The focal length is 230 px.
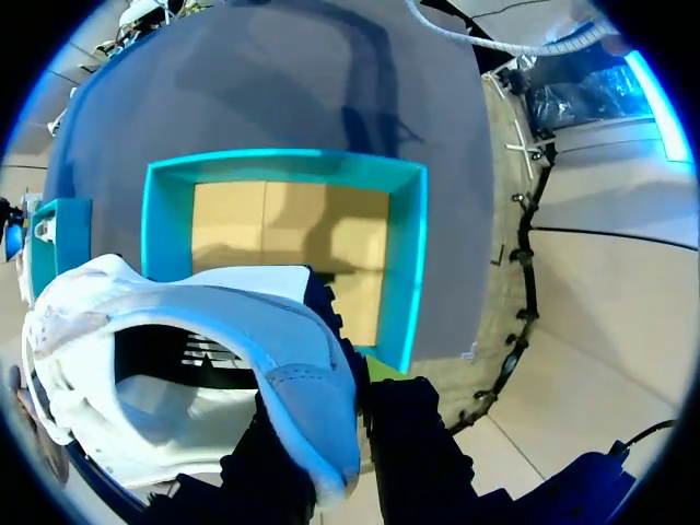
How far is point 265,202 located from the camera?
36.5 centimetres

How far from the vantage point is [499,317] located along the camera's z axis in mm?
1366

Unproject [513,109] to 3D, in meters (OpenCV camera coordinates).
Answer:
(1.304, -1.245, 1.141)

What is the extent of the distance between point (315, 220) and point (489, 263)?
36.6 cm

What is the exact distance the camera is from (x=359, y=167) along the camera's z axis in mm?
269

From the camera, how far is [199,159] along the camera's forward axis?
218 mm

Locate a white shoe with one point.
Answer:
(165, 329)

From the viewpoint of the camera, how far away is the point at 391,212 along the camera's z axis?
38.0 cm

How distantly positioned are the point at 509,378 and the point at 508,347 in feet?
0.896

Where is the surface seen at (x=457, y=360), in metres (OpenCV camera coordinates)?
(0.750, 0.633, 1.368)

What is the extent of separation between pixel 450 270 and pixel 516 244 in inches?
52.21

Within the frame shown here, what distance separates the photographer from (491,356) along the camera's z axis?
141.3 cm

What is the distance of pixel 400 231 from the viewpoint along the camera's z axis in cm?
32.9

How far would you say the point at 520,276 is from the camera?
1.343 meters

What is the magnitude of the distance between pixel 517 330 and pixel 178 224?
6.717ft

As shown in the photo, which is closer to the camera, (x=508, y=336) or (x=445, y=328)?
(x=445, y=328)

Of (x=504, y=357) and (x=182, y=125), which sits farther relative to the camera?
(x=504, y=357)

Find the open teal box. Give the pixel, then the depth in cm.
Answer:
(407, 252), 30.0 cm

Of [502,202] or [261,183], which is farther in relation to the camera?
[502,202]
